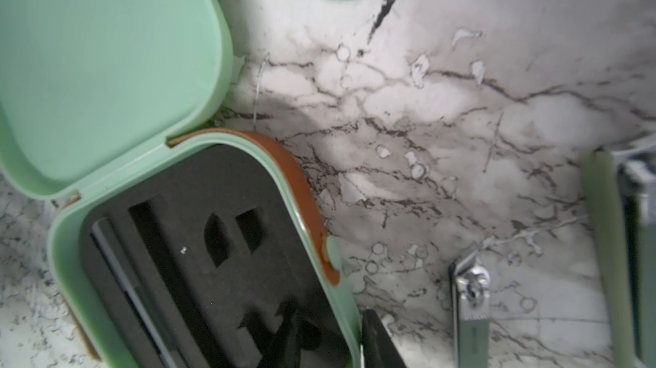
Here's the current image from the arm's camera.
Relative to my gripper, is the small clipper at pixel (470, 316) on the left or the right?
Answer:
My answer: right.
